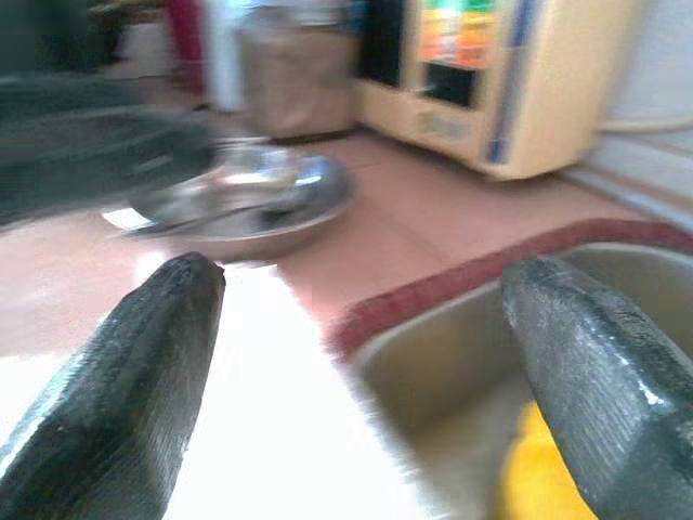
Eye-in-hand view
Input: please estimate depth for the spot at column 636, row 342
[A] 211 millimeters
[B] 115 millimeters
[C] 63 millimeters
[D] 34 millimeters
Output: [C] 63 millimeters
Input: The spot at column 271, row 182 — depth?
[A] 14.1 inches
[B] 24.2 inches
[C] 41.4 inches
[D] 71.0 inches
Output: [A] 14.1 inches
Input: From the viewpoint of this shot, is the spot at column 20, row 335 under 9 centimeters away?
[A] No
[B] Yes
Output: [A] No
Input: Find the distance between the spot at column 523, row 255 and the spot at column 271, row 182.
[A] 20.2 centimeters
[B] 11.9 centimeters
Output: [A] 20.2 centimeters
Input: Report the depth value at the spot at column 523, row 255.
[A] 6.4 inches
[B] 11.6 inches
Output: [B] 11.6 inches
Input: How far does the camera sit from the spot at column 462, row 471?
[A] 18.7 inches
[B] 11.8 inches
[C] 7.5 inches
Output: [B] 11.8 inches
